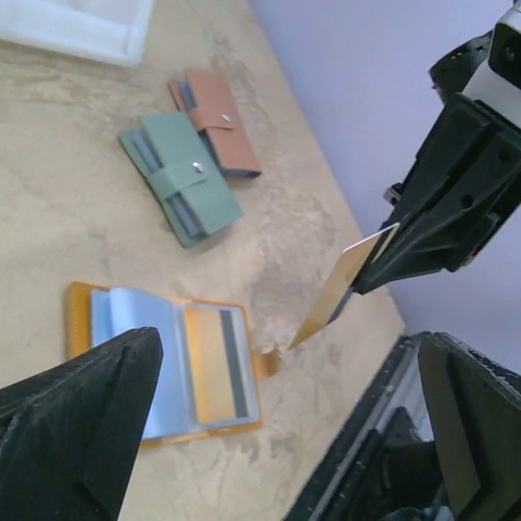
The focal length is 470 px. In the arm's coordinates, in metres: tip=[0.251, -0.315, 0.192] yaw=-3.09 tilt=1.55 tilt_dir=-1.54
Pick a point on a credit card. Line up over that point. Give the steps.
Credit card: pixel (335, 293)
Going straight down, the gripper lands at: (17, 455)
Error right in the image ≈ 0.084 m
Error up in the image ≈ 0.087 m
Image right, in the arm's axes = (cos(yaw), sin(yaw)) = (cos(-3.09), sin(-3.09)) = (-0.999, -0.052)
Image up, in the arm's axes = (-sin(yaw), cos(yaw)) = (0.052, -0.999)
Move = error right × image right + error up × image up = 0.084 × (-0.999, -0.052) + 0.087 × (0.052, -0.999) = (-0.079, -0.091) m
Target = tip + move = (0.251, -0.315) + (-0.079, -0.091) = (0.172, -0.406) m
Distance to move = √((-0.079)² + (-0.091)²) = 0.121 m
Lined up to begin with (within 0.02 m)? 0.121 ≥ 0.02, so no
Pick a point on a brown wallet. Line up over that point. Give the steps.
Brown wallet: pixel (202, 92)
Going straight down, the gripper lands at: (17, 455)
Error right in the image ≈ 0.020 m
Error up in the image ≈ 0.331 m
Image right, in the arm's axes = (cos(yaw), sin(yaw)) = (cos(-3.09), sin(-3.09)) = (-0.999, -0.052)
Image up, in the arm's axes = (-sin(yaw), cos(yaw)) = (0.052, -0.999)
Move = error right × image right + error up × image up = 0.020 × (-0.999, -0.052) + 0.331 × (0.052, -0.999) = (-0.003, -0.332) m
Target = tip + move = (0.251, -0.315) + (-0.003, -0.332) = (0.248, -0.647) m
Distance to move = √((-0.003)² + (-0.332)²) = 0.332 m
Lined up to begin with (within 0.02 m)? 0.332 ≥ 0.02, so no
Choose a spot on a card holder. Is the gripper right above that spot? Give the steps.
Card holder: pixel (163, 147)
Going straight down, the gripper lands at: (17, 455)
Error right in the image ≈ 0.003 m
Error up in the image ≈ 0.231 m
Image right, in the arm's axes = (cos(yaw), sin(yaw)) = (cos(-3.09), sin(-3.09)) = (-0.999, -0.052)
Image up, in the arm's axes = (-sin(yaw), cos(yaw)) = (0.052, -0.999)
Move = error right × image right + error up × image up = 0.003 × (-0.999, -0.052) + 0.231 × (0.052, -0.999) = (0.009, -0.231) m
Target = tip + move = (0.251, -0.315) + (0.009, -0.231) = (0.260, -0.546) m
Distance to move = √(0.009² + (-0.231)²) = 0.231 m
Lined up (within 0.02 m)? 0.231 ≥ 0.02, so no
